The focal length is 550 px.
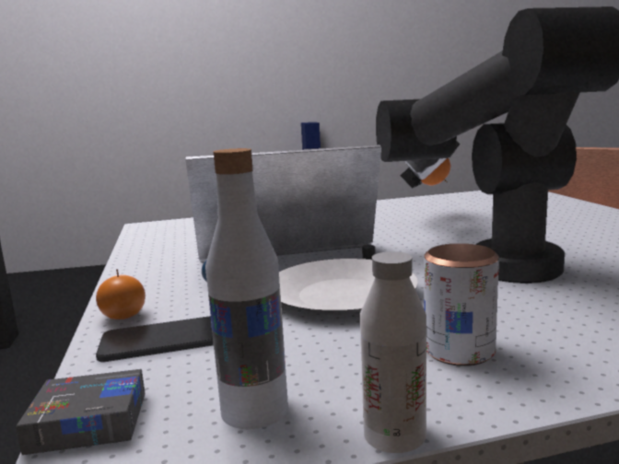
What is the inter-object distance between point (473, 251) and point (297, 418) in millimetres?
238

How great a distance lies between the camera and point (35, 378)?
2365 mm

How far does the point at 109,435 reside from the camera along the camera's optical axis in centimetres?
45.5

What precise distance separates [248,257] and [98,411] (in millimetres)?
179

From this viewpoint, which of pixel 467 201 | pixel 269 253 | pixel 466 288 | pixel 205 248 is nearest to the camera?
pixel 269 253

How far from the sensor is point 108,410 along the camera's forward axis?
1.494 feet

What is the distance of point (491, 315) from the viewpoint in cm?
53.4

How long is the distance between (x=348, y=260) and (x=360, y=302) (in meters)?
0.137

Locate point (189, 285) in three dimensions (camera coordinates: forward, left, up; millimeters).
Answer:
(831, 181, -81)

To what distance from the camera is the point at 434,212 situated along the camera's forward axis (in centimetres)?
123.3

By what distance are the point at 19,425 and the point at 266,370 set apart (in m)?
0.198

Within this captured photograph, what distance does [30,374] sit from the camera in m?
2.408

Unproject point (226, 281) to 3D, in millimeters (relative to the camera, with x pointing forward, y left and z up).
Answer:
(432, 65, -39)

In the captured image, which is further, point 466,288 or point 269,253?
point 466,288

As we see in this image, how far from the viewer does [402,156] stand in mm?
877

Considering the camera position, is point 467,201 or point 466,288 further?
point 467,201

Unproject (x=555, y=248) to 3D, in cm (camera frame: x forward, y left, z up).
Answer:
(79.6, -36.6, -2.4)

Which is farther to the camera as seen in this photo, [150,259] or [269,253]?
[150,259]

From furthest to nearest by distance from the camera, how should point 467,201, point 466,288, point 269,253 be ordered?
1. point 467,201
2. point 466,288
3. point 269,253

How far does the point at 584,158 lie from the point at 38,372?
2.525m

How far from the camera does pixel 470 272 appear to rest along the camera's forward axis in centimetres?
51.4

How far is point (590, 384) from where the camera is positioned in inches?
19.50

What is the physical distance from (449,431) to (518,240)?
1.331 feet
